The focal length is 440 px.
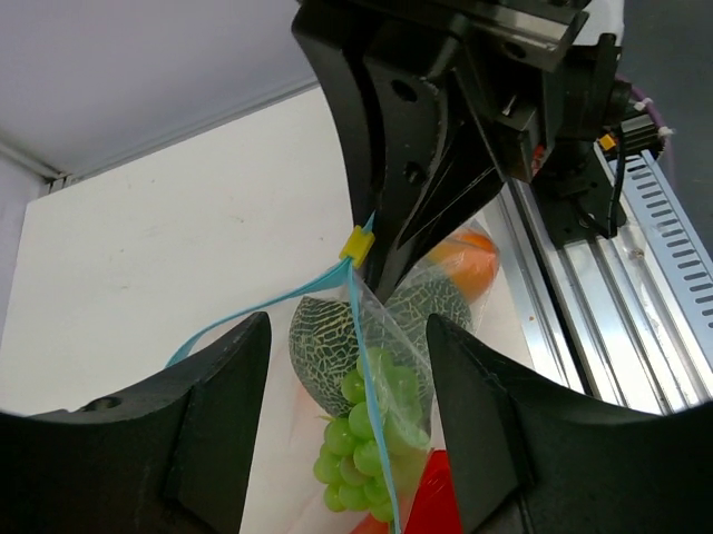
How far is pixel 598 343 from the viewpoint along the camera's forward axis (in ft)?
1.288

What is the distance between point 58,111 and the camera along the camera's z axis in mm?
682

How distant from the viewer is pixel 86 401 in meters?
0.543

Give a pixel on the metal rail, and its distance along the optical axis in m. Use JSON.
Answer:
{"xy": [657, 256], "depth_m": 0.402}

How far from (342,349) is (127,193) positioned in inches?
22.15

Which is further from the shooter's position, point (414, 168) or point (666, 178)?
point (666, 178)

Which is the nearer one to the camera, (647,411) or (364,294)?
(364,294)

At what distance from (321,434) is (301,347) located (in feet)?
0.694

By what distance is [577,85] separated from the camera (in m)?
0.332

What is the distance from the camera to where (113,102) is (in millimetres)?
685

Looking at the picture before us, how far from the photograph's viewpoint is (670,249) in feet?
1.313

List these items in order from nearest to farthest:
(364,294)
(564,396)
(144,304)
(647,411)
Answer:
(564,396) < (364,294) < (647,411) < (144,304)

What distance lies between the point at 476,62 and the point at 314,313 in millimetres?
181

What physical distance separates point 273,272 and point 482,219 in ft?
0.824

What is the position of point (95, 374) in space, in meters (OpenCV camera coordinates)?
(-0.339, 0.133, 0.554)

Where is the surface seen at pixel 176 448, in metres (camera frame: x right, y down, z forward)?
(-0.030, 0.030, 0.072)

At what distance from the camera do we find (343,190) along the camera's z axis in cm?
53.9

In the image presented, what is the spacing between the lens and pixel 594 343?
39.4 cm
